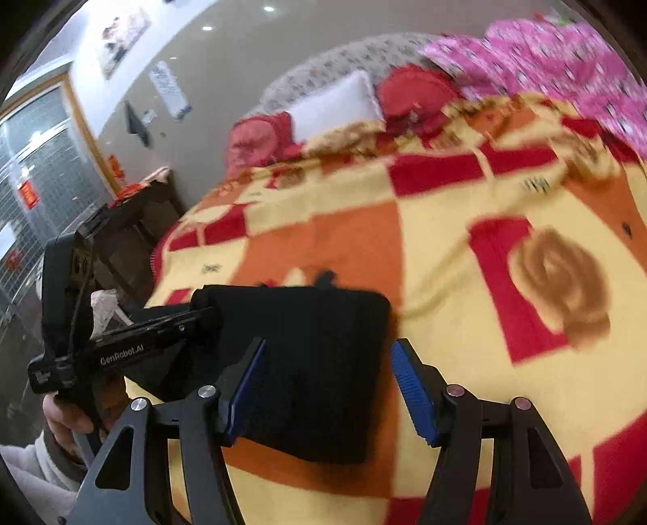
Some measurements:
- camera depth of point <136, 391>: 25.2 centimetres.
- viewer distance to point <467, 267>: 19.7 centimetres.
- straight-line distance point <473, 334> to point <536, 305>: 6.3 centimetres.
